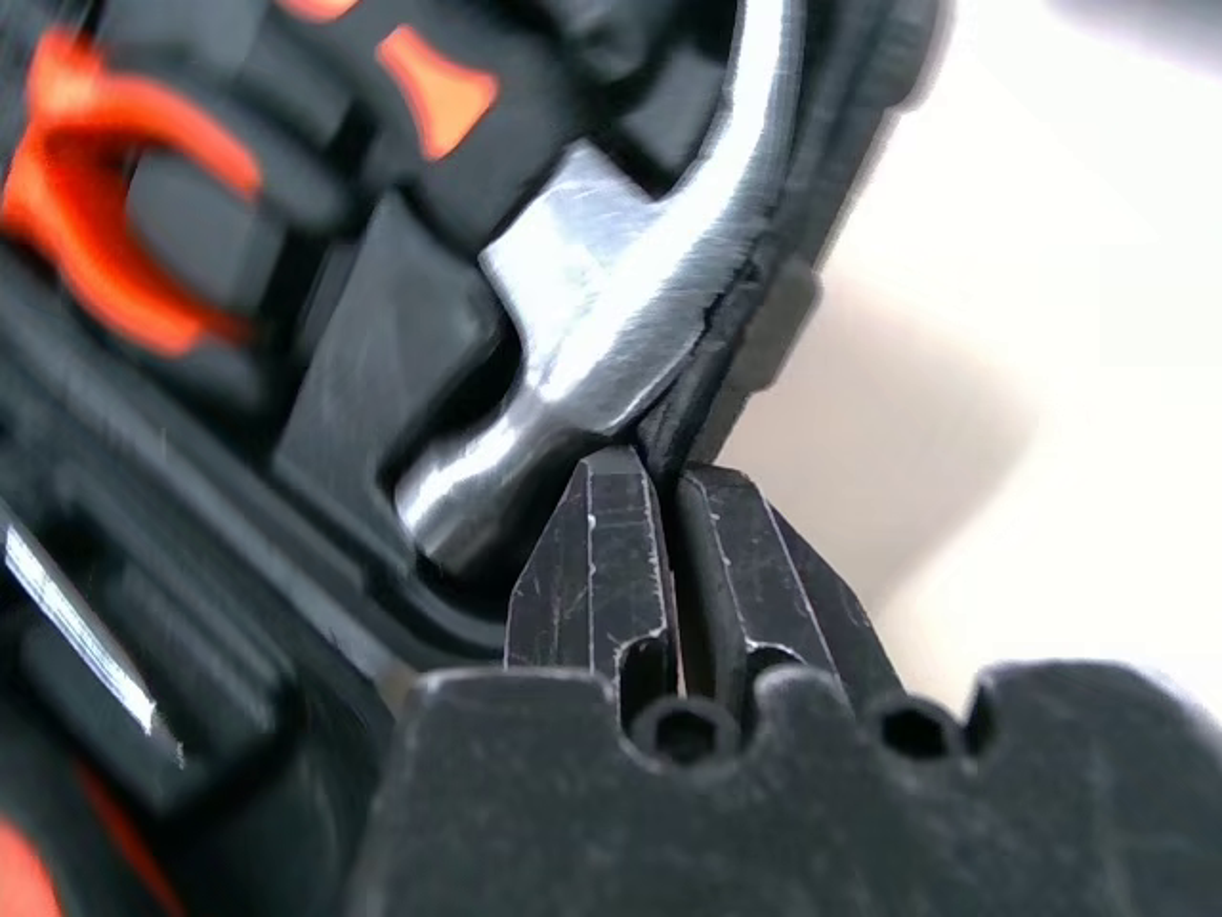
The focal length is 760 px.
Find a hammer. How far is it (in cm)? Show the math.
Location: (621, 316)
Opposite edges: (401, 520), (803, 60)
Span in the image = sqrt((803 - 401)**2 + (520 - 60)**2) = 611 px
Physical span ~ 8.6 cm
Distance from the camera = focal length * physical span / span in the image = 760 * 8.6 / 611 = 10.7 cm
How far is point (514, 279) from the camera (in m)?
0.11
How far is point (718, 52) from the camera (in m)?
0.10
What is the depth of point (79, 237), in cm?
14.7
